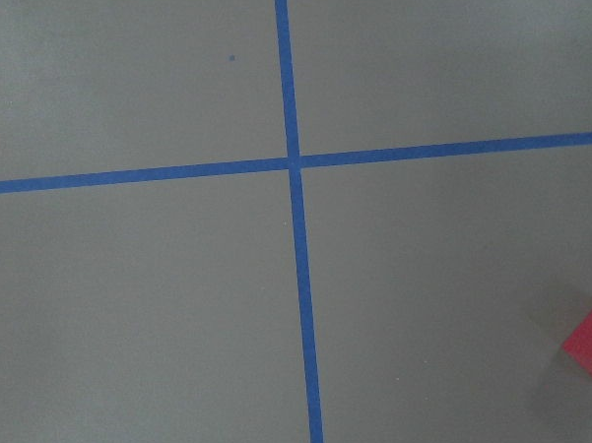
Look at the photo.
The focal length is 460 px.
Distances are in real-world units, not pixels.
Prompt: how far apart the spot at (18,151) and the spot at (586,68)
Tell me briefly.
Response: They're about 47.5cm apart.

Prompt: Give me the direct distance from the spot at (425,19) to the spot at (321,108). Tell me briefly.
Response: About 11.4cm.

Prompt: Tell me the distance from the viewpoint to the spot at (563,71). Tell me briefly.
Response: Its depth is about 37.6cm.

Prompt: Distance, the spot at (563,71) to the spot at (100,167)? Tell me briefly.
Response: My estimate is 38.9cm.

